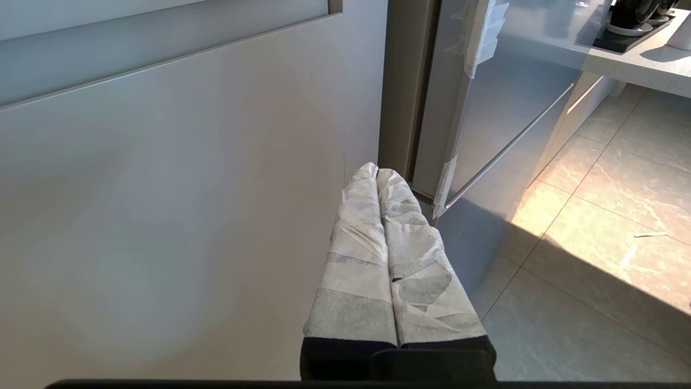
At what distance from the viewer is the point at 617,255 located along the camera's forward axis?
1.452 meters

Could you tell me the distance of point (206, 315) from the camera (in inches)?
14.65

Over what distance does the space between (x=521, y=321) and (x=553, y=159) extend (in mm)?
946

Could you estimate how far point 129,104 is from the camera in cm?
22.1

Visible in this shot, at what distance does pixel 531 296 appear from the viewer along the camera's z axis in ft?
4.310

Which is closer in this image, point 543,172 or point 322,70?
point 322,70

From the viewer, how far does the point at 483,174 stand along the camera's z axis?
1.934 feet

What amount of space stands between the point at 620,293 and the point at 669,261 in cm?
31.6

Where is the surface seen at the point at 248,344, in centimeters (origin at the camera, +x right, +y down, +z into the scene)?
(-12.9, 19.6, 46.4)

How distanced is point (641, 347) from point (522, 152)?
0.998m

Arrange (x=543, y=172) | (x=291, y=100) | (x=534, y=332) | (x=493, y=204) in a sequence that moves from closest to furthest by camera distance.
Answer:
1. (x=291, y=100)
2. (x=493, y=204)
3. (x=534, y=332)
4. (x=543, y=172)

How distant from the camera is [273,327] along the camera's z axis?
493mm

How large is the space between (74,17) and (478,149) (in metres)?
0.464

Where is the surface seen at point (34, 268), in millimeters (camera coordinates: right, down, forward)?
(-199, 47, 225)

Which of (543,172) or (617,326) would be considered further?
(543,172)

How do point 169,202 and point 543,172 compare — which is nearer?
point 169,202

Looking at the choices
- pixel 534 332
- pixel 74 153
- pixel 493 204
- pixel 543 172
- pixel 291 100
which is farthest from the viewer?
pixel 543 172

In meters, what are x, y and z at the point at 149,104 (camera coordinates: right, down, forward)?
(-0.128, -0.060, 0.230)

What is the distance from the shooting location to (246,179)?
0.324 metres

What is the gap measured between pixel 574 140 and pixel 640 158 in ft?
1.071

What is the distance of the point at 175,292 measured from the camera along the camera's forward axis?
0.323 metres

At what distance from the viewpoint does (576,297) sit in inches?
51.82

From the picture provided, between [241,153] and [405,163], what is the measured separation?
10.26 inches
